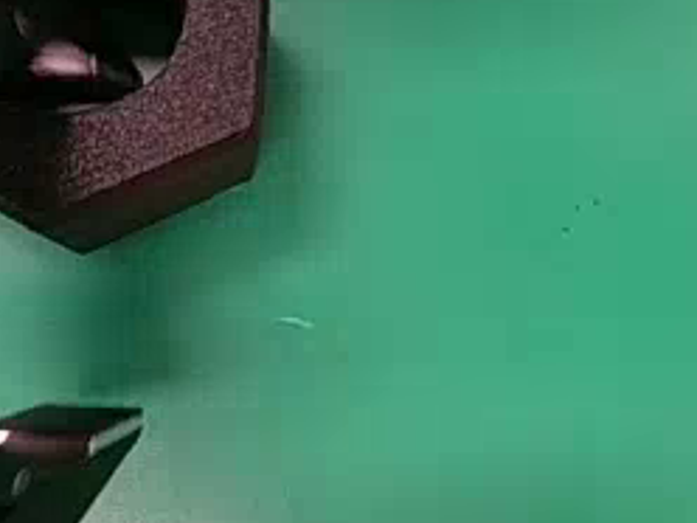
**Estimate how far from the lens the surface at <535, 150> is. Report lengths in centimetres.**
21.8 centimetres

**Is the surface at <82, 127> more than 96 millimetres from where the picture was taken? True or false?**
true

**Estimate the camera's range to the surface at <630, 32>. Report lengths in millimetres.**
228 millimetres

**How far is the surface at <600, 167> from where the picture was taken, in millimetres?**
221 millimetres

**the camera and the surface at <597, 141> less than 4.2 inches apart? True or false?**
false

